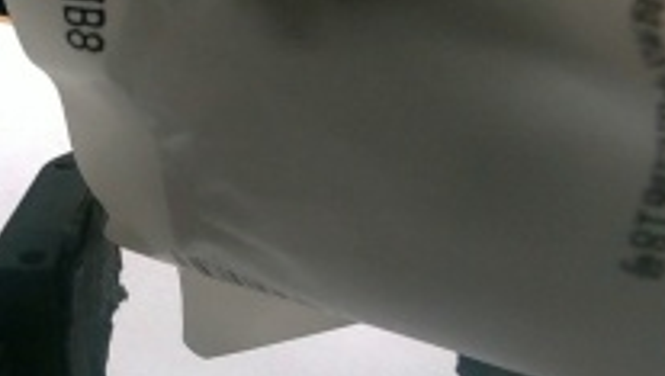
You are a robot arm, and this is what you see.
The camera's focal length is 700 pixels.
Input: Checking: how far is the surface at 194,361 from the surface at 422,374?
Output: I'd say 0.08 metres.
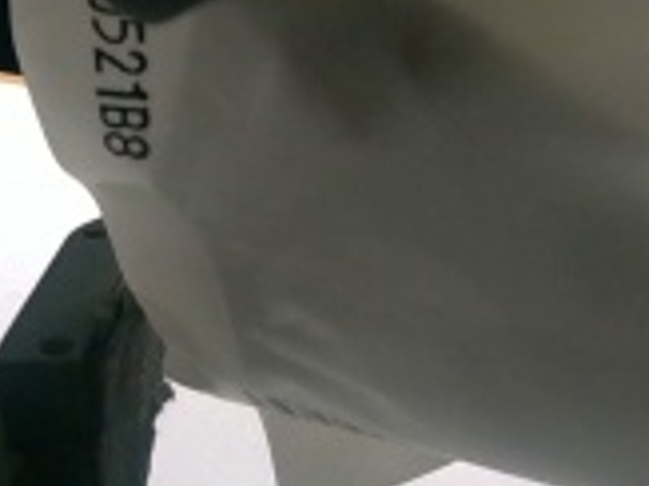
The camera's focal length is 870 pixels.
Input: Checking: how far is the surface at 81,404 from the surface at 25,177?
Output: I'd say 0.36 metres.
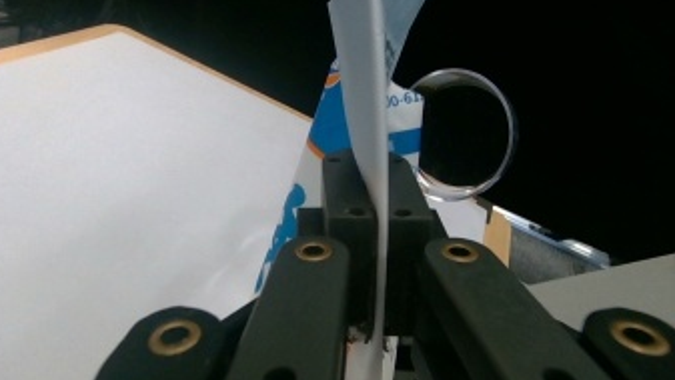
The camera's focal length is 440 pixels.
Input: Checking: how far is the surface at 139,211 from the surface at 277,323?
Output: I'd say 0.31 metres.
